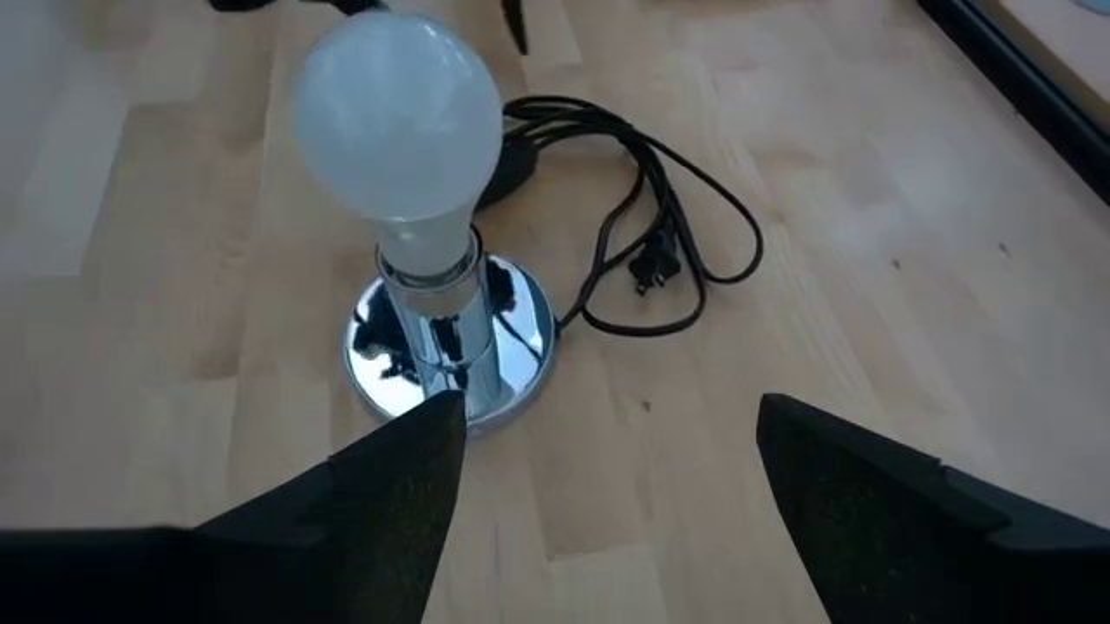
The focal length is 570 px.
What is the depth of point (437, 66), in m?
0.13
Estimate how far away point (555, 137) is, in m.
0.35
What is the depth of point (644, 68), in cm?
40.0
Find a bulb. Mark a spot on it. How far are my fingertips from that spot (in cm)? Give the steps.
Where the fingertips would meet: at (611, 412), depth ≈ 10.9 cm
Bulb: at (394, 101), depth ≈ 12.8 cm
Forward = object depth - fingertip depth = 12.8 - 10.9 = 1.9 cm
Right of the fingertips ≈ -4.7 cm
Down from the fingertips ≈ -6.7 cm
Distance = √(forward² + right² + down²) = √(1.9² + (-4.7)² + (-6.7)²) = 8.4 cm
